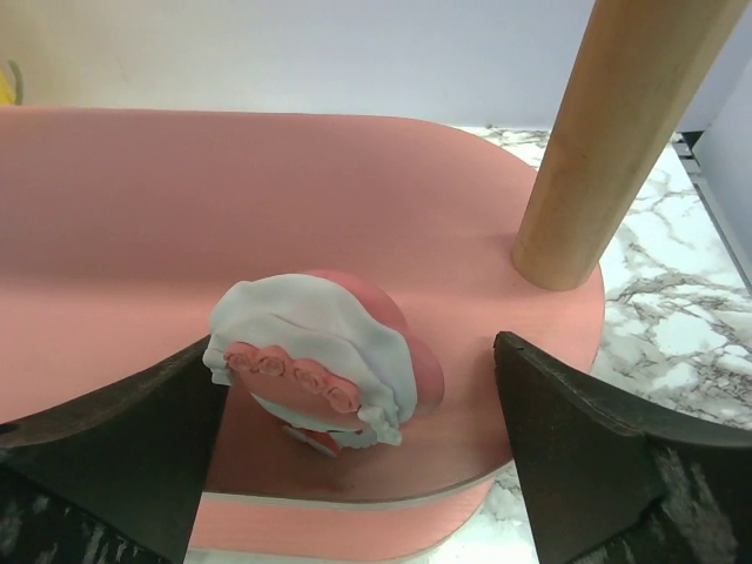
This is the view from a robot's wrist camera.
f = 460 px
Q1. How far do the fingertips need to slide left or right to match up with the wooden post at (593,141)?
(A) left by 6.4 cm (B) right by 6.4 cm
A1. (B)

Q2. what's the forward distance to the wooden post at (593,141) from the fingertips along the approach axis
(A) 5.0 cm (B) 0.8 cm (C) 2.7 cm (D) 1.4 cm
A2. (C)

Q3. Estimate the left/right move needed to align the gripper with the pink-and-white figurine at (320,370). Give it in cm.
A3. Left by 0.6 cm

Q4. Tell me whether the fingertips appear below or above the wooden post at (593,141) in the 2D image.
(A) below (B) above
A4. (A)

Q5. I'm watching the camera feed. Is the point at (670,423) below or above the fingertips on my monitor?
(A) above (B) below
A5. (B)

